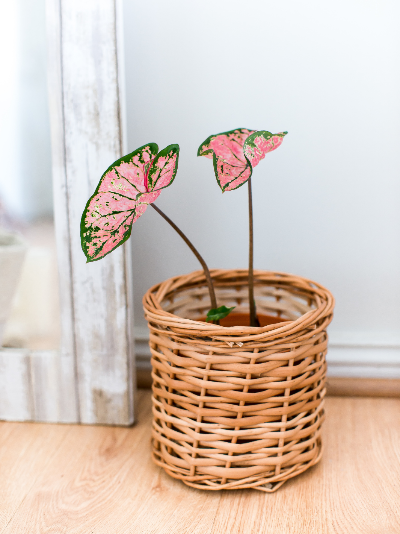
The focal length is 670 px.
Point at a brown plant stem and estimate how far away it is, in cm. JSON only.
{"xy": [250, 263], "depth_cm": 69.5}
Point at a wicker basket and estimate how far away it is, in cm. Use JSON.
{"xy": [237, 380], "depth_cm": 65.4}
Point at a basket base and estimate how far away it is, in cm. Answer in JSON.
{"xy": [238, 484], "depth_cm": 67.5}
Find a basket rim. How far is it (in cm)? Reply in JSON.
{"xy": [238, 332], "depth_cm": 63.5}
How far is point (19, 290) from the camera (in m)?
0.833
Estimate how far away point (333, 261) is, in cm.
88.4
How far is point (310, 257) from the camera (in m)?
0.885
